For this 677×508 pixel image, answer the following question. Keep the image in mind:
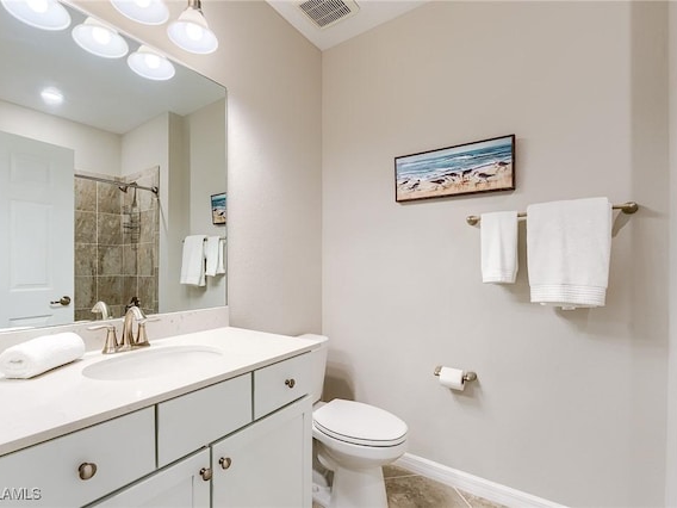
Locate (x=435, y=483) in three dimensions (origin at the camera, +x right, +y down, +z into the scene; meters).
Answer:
(0.52, 1.22, 1.72)

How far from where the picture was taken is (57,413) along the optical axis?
2.16 ft

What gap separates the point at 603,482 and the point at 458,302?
92 cm

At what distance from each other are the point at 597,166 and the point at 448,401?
1316 mm

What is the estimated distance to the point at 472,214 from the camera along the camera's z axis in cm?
166

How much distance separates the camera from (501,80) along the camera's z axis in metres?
1.60

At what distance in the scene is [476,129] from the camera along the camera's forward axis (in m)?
1.66

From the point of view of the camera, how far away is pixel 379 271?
6.44 feet

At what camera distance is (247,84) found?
1.71 meters

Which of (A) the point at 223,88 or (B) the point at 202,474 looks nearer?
(B) the point at 202,474

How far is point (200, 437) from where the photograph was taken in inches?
34.0

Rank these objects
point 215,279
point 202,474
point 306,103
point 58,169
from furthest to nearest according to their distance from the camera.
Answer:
point 306,103
point 215,279
point 58,169
point 202,474

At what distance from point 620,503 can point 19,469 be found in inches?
78.5

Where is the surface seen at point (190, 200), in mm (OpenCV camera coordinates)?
(-682, -245, 1495)

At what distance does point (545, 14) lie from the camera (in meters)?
1.50

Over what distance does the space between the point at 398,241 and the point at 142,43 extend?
149 cm

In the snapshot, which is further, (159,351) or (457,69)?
(457,69)

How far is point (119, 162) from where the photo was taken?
1.25 metres

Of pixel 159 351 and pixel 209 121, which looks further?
pixel 209 121

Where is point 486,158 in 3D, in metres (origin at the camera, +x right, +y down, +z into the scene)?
(0.74, -0.48, 1.60)

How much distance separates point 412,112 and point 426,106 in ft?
0.26

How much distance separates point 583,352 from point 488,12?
1.69m

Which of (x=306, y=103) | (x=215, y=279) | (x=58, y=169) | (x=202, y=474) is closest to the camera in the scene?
(x=202, y=474)
